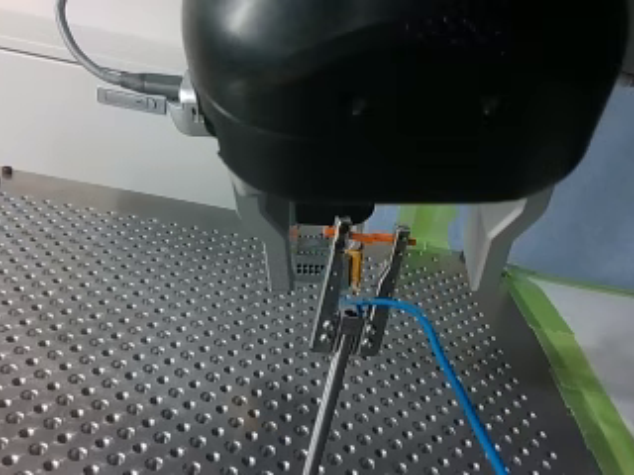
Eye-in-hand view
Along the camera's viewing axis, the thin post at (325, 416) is 28.5 cm out.
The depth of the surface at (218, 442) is 34.7 cm.
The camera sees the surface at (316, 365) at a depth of 43.7 cm.
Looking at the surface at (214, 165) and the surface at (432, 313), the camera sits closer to the surface at (432, 313).
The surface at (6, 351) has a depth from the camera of 38.4 cm.
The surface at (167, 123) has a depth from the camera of 108.3 cm.
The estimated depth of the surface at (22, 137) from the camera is 108.4 cm.
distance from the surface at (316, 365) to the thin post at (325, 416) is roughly 15.2 cm
